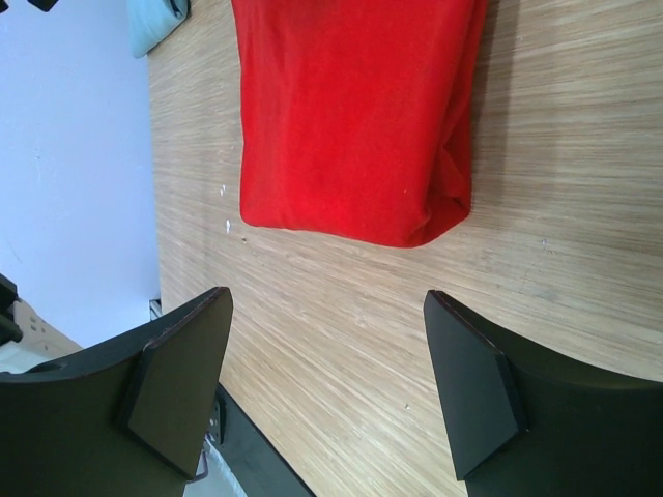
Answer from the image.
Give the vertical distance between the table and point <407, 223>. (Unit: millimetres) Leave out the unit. 47
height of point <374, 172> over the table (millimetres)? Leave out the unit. 47
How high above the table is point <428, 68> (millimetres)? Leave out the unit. 41
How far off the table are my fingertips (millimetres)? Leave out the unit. 97
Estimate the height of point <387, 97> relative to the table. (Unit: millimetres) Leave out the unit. 41
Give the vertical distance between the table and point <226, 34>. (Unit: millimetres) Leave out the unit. 0
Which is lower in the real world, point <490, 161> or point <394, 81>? point <490, 161>
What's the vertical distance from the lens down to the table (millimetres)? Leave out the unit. 181
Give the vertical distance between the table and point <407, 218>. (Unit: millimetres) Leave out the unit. 47
